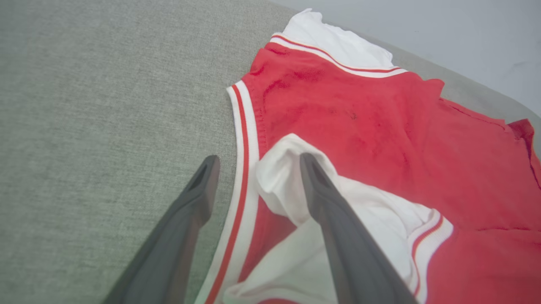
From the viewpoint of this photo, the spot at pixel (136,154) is one hundred twenty millimetres away.
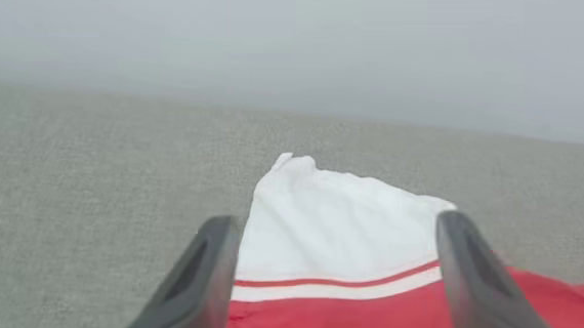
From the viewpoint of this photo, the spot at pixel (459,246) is ninety-two millimetres away.
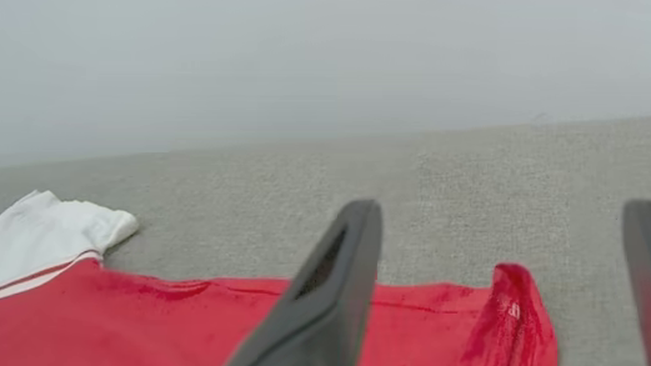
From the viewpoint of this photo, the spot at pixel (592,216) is three hundred thirty-seven millimetres away.
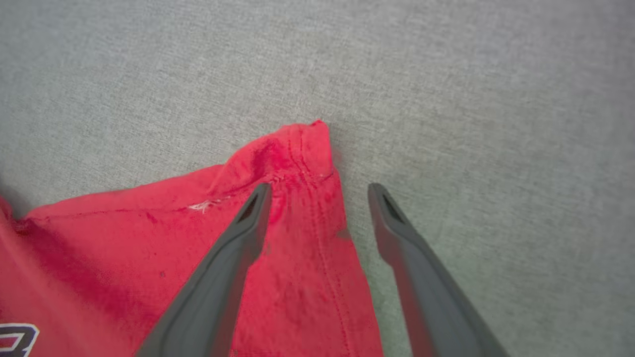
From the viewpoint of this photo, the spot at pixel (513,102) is one hundred twenty-one millimetres away.
